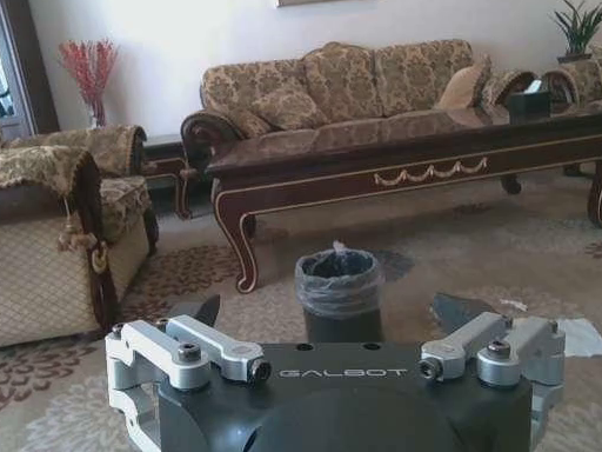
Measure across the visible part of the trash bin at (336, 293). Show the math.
Physical size ~ 21.7 cm
Edges: (296, 293), (379, 293)
Apparent size = 379 - 296 = 83 px
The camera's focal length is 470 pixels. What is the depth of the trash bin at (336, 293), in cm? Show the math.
Depth = focal length * physical size / apparent size = 470 * 21.7 / 83 = 122.9 cm
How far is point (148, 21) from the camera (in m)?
3.46
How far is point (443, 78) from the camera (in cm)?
345.7
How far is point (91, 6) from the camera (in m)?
3.39
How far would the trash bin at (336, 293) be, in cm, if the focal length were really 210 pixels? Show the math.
Depth = focal length * physical size / apparent size = 210 * 21.7 / 83 = 54.9 cm
